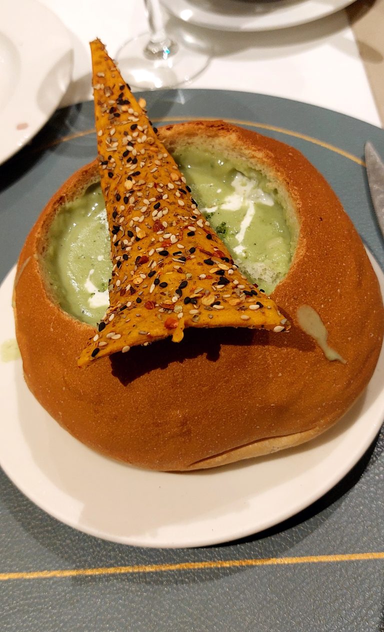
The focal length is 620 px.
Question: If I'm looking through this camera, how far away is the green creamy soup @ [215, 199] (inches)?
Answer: Estimated at 12.8 inches.

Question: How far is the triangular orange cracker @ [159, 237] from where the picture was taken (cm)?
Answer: Its depth is about 27.1 centimetres.

